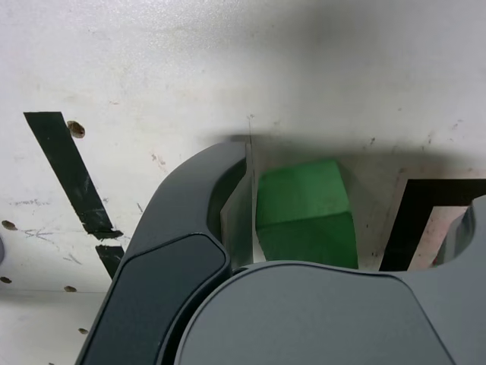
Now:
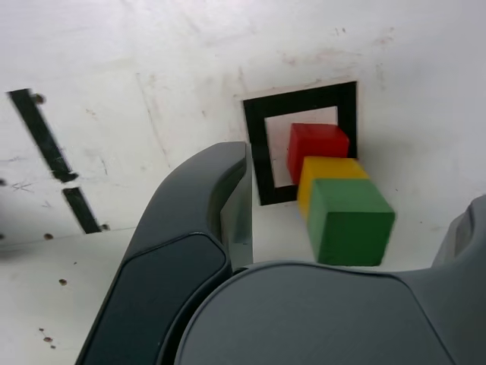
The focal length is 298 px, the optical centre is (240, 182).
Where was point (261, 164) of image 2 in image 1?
[396, 258]
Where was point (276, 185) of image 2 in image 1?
hidden
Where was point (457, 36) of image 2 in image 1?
out of view
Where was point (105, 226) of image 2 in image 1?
hidden
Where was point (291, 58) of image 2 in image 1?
out of view
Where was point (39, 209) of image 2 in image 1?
[61, 261]
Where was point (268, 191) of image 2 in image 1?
hidden
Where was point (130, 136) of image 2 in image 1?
hidden
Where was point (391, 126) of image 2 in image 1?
out of view
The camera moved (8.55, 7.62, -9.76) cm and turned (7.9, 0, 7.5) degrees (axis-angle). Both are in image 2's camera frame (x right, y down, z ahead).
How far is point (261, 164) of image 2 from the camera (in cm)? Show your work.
Same point in image 1: (396, 258)
Lens distortion: small
Without the rotation = (396, 258) rotated by (-7.9, 0, -7.5) degrees = (414, 281)
Shift in x = 414 − 261 = 153 px
Pixels from centre = 414 − 240 = 174 px
Depth = (focal length × move right − pixels from centre × move ahead) ÷ shift = (298 × 8.55 − 174 × (-9.76)) ÷ 153 = (2547.9 − (-1698.24)) ÷ 153 = 4246.14 ÷ 153 = 27.8 cm
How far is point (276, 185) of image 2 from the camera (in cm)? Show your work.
Same point in image 1: hidden, so can't triangulate
Depth by eye ≈ 28.5 cm
